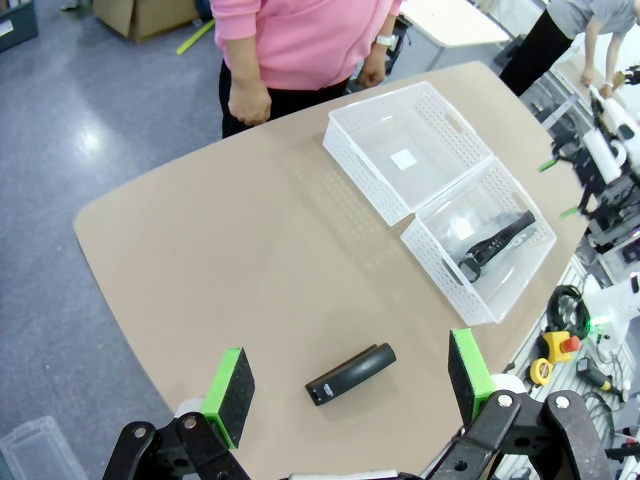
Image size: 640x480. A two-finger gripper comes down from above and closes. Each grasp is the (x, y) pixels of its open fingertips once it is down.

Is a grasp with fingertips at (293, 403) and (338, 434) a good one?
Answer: No

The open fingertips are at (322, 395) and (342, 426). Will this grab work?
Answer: No

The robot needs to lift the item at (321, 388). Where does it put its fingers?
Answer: [[338, 358], [356, 390]]

